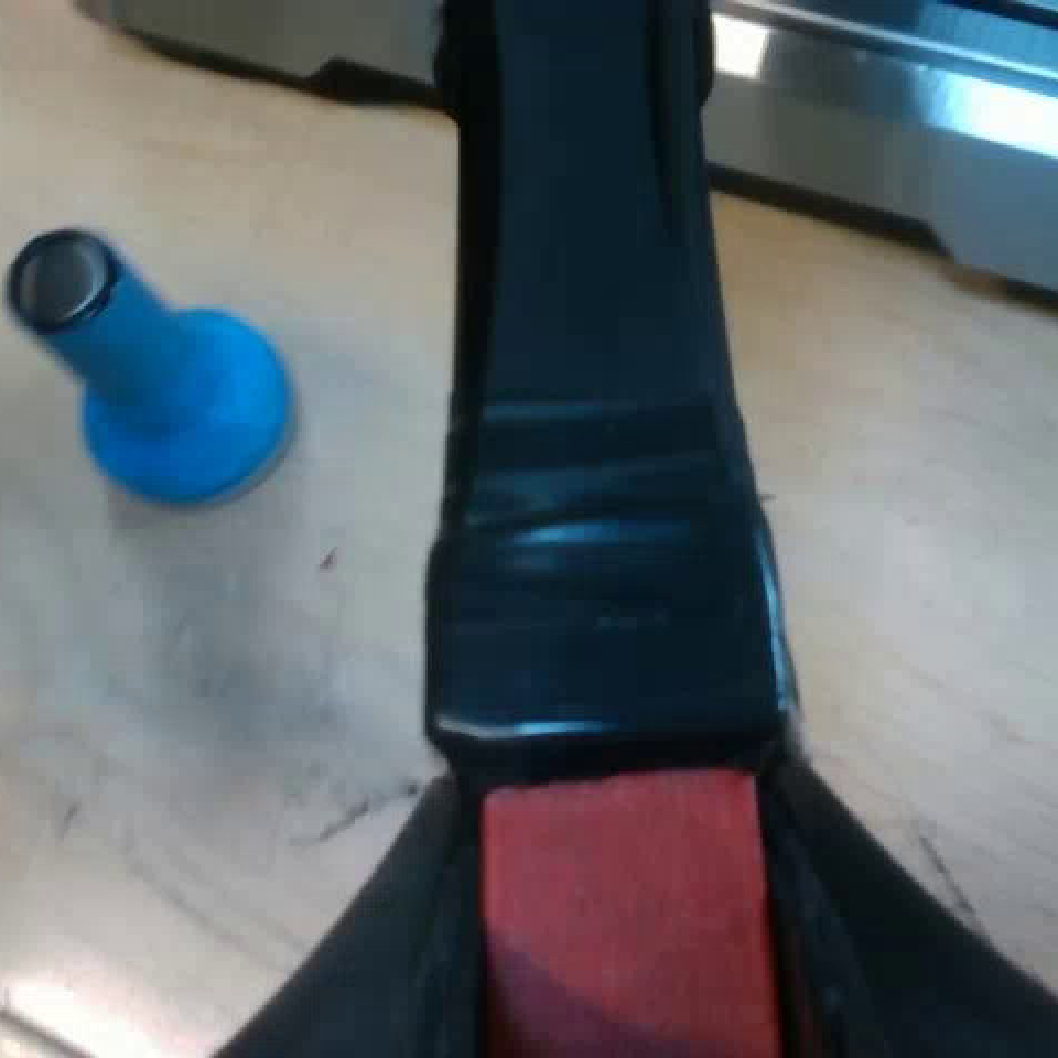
**Question:** In this image, is the blue tamper narrower than 3.4 cm?
**Answer:** No.

**Question:** The blue tamper located at (x=162, y=375) is how far from the espresso machine located at (x=1008, y=133)?
**Answer:** 18.6 cm.

**Question:** Find the distance between the espresso machine and the camera.
**Answer:** 27.6 cm.

**Question:** How far off is the blue tamper from whoever took this picture?
**Answer:** 29.7 cm.

